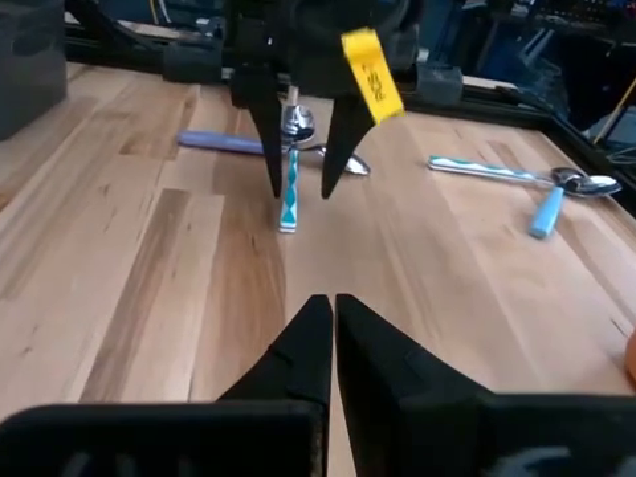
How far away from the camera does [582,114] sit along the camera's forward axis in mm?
2809

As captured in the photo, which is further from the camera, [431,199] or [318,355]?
[431,199]

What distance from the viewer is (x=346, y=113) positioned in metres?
0.273

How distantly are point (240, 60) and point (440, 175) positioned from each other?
0.217 m

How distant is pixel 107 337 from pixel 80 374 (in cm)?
2.2

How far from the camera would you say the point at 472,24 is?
220.5 cm

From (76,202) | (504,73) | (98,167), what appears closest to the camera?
(76,202)

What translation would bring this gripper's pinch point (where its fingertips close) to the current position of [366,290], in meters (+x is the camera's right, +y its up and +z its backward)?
(0.025, -0.013, -0.151)

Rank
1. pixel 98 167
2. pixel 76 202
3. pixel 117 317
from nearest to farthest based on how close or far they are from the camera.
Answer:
pixel 117 317 → pixel 76 202 → pixel 98 167

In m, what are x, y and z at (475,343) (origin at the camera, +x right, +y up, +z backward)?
(0.087, -0.059, -0.244)

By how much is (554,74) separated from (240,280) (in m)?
3.457

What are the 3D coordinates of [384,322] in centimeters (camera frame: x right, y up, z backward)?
(1.3, -1.7, -8.7)

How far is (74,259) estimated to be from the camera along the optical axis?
0.766 feet

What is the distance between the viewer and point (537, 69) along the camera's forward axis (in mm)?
3084

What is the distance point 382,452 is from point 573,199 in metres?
0.415

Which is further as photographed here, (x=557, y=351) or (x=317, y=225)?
(x=317, y=225)

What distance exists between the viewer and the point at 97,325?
203 millimetres

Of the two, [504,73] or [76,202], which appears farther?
[504,73]

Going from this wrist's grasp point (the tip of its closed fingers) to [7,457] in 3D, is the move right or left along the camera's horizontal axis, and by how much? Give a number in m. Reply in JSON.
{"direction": "left", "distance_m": 0.030}

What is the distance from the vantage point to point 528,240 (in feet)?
1.112

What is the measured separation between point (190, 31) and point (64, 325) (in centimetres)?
52.4

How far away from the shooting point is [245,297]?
0.779ft

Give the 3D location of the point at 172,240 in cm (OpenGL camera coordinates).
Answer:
(-9.0, -0.1, -26.1)

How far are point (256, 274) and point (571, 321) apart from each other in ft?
0.648

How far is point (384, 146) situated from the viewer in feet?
1.385

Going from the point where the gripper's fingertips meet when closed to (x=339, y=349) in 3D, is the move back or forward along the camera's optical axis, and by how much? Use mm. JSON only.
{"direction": "back", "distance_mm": 22}

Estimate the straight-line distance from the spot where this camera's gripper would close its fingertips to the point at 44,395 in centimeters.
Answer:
14.2
